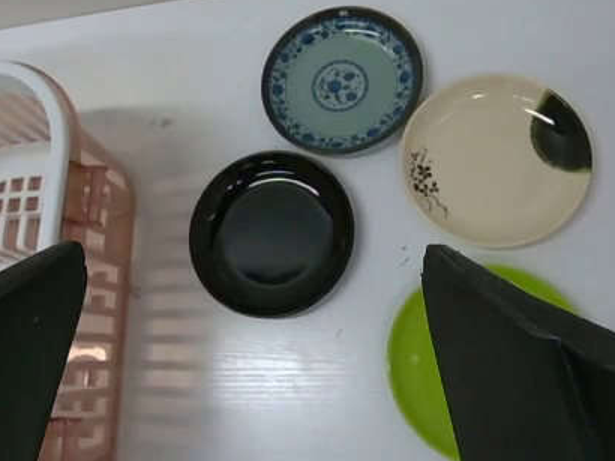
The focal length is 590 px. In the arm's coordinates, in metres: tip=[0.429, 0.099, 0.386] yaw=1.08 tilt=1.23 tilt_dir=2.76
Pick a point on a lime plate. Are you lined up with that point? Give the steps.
Lime plate: pixel (417, 358)
Going straight down, the gripper lands at: (394, 350)
Gap right in the image ≈ 0.018 m
Gap up in the image ≈ -0.005 m
Image right, in the arm's axes = (cos(yaw), sin(yaw)) = (cos(1.08), sin(1.08)) = (0.471, 0.882)
Image up, in the arm's axes = (-sin(yaw), cos(yaw)) = (-0.882, 0.471)
Move = gap right · image right + gap up · image up = 0.018 · (0.471, 0.882) + (-0.005) · (-0.882, 0.471) = (0.013, 0.014) m
Goal = tip + move = (0.429, 0.099) + (0.013, 0.014) = (0.442, 0.113) m
Distance to move = √(0.013² + 0.014²) = 0.019 m
Lined up (within 0.02 m)? 0.019 < 0.02, so yes
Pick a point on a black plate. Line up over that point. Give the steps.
Black plate: pixel (272, 233)
Going straight down, the gripper lands at: (394, 350)
Gap right in the image ≈ -0.102 m
Gap up in the image ≈ 0.102 m
Image right, in the arm's axes = (cos(yaw), sin(yaw)) = (cos(1.08), sin(1.08)) = (0.471, 0.882)
Image up, in the arm's axes = (-sin(yaw), cos(yaw)) = (-0.882, 0.471)
Move = gap right · image right + gap up · image up = -0.102 · (0.471, 0.882) + 0.102 · (-0.882, 0.471) = (-0.138, -0.042) m
Goal = tip + move = (0.429, 0.099) + (-0.138, -0.042) = (0.291, 0.057) m
Distance to move = √((-0.138)² + (-0.042)²) = 0.144 m
Lined up to begin with (within 0.02 m)? 0.144 ≥ 0.02, so no
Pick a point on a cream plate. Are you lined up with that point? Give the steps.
Cream plate: pixel (488, 164)
Going straight down, the gripper lands at: (394, 350)
Gap right in the image ≈ 0.088 m
Gap up in the image ≈ 0.152 m
Image right, in the arm's axes = (cos(yaw), sin(yaw)) = (cos(1.08), sin(1.08)) = (0.471, 0.882)
Image up, in the arm's axes = (-sin(yaw), cos(yaw)) = (-0.882, 0.471)
Move = gap right · image right + gap up · image up = 0.088 · (0.471, 0.882) + 0.152 · (-0.882, 0.471) = (-0.093, 0.149) m
Goal = tip + move = (0.429, 0.099) + (-0.093, 0.149) = (0.336, 0.248) m
Distance to move = √((-0.093)² + 0.149²) = 0.176 m
Lined up (within 0.02 m)? 0.176 ≥ 0.02, so no
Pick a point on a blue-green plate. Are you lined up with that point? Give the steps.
Blue-green plate: pixel (341, 80)
Going straight down, the gripper lands at: (394, 350)
Gap right in the image ≈ -0.035 m
Gap up in the image ≈ 0.248 m
Image right, in the arm's axes = (cos(yaw), sin(yaw)) = (cos(1.08), sin(1.08)) = (0.471, 0.882)
Image up, in the arm's axes = (-sin(yaw), cos(yaw)) = (-0.882, 0.471)
Move = gap right · image right + gap up · image up = -0.035 · (0.471, 0.882) + 0.248 · (-0.882, 0.471) = (-0.235, 0.086) m
Goal = tip + move = (0.429, 0.099) + (-0.235, 0.086) = (0.194, 0.185) m
Distance to move = √((-0.235)² + 0.086²) = 0.250 m
Lined up (within 0.02 m)? 0.250 ≥ 0.02, so no
